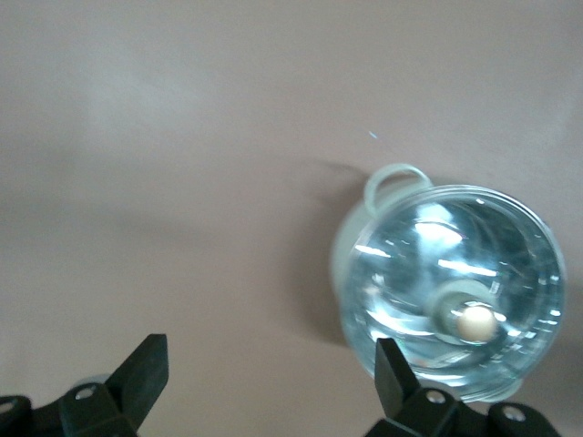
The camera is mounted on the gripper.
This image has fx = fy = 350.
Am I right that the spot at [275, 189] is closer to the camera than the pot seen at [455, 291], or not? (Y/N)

N

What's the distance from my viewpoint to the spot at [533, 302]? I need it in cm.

41.7

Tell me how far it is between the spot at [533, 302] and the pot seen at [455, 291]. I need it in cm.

14.4

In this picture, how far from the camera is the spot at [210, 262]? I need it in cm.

52.6

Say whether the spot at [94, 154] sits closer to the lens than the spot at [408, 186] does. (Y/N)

N

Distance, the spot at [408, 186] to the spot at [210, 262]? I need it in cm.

30.0

